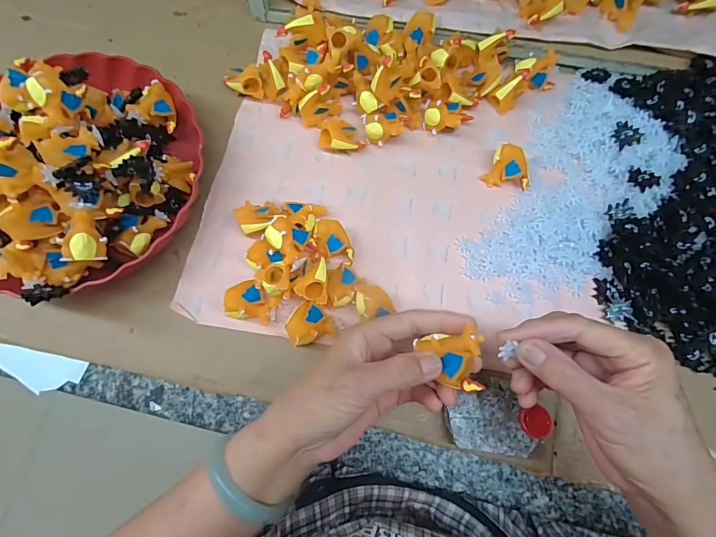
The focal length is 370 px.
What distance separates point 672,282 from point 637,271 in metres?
0.028

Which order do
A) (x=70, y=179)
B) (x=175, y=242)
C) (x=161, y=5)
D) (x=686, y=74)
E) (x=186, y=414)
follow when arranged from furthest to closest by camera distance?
(x=161, y=5), (x=686, y=74), (x=175, y=242), (x=186, y=414), (x=70, y=179)

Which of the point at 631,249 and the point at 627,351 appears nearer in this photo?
the point at 627,351

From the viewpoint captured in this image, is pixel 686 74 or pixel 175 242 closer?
pixel 175 242

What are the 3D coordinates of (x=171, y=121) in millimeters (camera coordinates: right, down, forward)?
(-188, -148, 375)

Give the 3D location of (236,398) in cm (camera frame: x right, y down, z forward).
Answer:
(-11.0, 11.7, 33.7)

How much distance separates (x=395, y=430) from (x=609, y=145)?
363mm

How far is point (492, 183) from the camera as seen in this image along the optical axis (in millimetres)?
387

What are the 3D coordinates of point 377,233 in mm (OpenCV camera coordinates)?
(19, -35, 376)

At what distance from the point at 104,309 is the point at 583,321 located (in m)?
0.390

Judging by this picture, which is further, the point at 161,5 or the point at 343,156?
the point at 161,5

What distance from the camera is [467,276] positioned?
0.362 metres

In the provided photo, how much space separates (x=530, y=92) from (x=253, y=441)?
45.3cm

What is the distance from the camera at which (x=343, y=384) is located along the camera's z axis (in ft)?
0.749

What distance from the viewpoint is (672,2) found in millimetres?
446

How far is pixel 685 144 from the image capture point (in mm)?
372

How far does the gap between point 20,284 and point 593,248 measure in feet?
1.668

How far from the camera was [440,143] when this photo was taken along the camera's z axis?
0.408 m

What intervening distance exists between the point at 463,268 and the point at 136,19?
480 millimetres

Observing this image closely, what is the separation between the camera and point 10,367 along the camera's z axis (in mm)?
338

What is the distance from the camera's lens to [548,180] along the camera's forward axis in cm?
39.5

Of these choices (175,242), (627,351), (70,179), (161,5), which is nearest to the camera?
(627,351)

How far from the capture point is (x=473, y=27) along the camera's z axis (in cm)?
42.7
